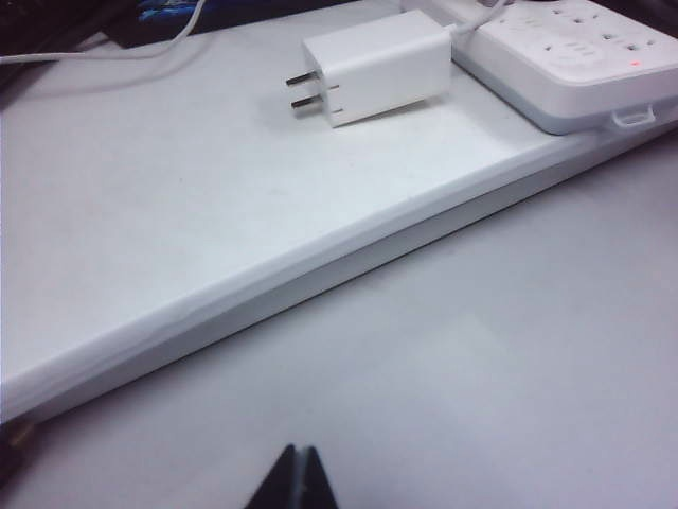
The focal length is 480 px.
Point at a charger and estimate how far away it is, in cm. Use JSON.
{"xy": [381, 66], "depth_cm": 23.4}
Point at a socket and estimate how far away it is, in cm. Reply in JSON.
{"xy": [576, 59], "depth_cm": 23.0}
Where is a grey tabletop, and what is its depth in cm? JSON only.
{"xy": [477, 350], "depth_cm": 20.8}
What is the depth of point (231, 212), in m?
0.20
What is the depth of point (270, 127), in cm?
24.6
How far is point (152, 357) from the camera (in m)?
0.18
